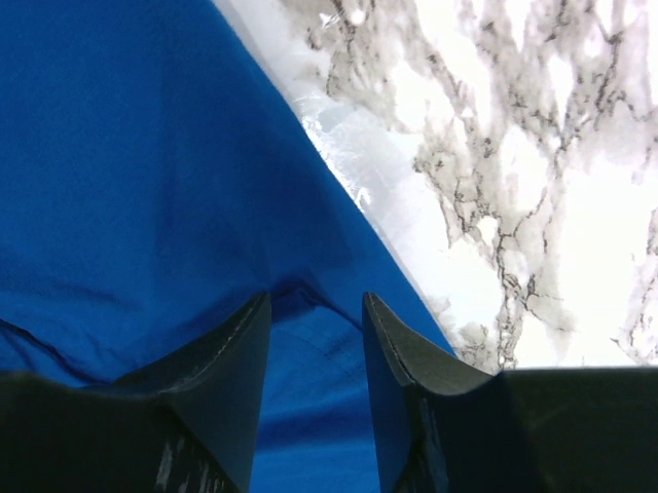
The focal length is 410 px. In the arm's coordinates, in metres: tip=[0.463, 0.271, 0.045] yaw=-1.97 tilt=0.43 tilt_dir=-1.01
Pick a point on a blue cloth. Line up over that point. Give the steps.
Blue cloth: pixel (168, 192)
Where the gripper would land: (304, 273)
Error right in the image ≈ -0.046 m
Error up in the image ≈ 0.041 m
Image right, in the arm's axes = (cos(yaw), sin(yaw)) = (cos(-1.97), sin(-1.97)) = (-0.389, -0.921)
Image up, in the arm's axes = (-sin(yaw), cos(yaw)) = (0.921, -0.389)
Move = error right × image right + error up × image up = -0.046 × (-0.389, -0.921) + 0.041 × (0.921, -0.389) = (0.056, 0.026) m
Goal = tip + move = (0.463, 0.271) + (0.056, 0.026) = (0.519, 0.297) m
Length of the move = √(0.056² + 0.026²) = 0.062 m
Lined up before the move (within 0.02 m)? 0.062 ≥ 0.02, so no
